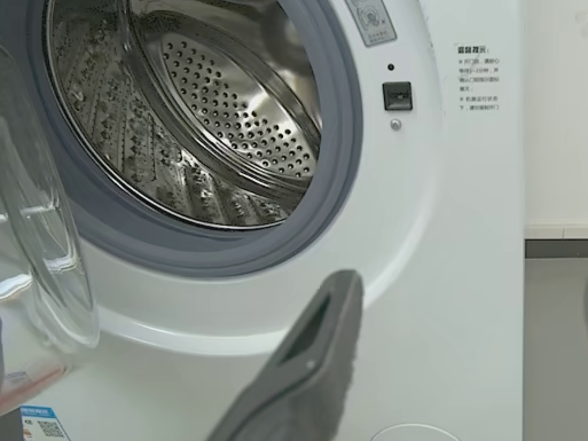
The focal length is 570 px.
Checking the surface at (238,438) against the surface at (125,79), the farther from the camera turns out to be the surface at (125,79).
Looking through the camera, the surface at (425,254) is about 48.1 cm away.
The surface at (273,237) has a depth from the camera of 54.7 cm.
From the lens, the surface at (528,123) is about 97.1 cm away.
